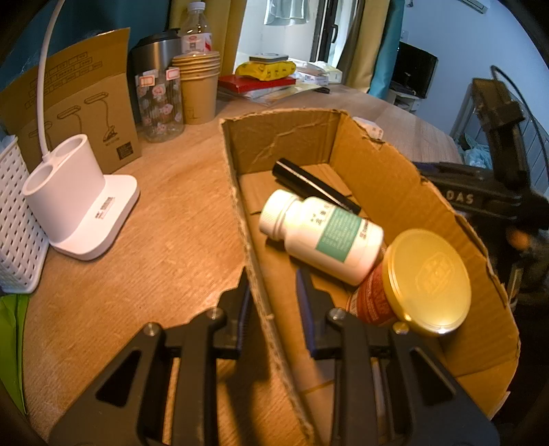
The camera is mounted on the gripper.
Report the depth value at the black pen-like tube. Use m.
Answer:
0.174
Is there a gold lid in this image? True or false?
Answer:
true
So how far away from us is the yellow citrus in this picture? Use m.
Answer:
not found
Estimate the camera's range to the torn cardboard box at pixel (395, 178). Use m.
Answer:
0.141
Find a white pill bottle. Give the pixel, then the depth in m.
Answer:
(323, 237), 0.117 m
How far back from the lens is the spot at (94, 170)? Use m.
Answer:
0.150
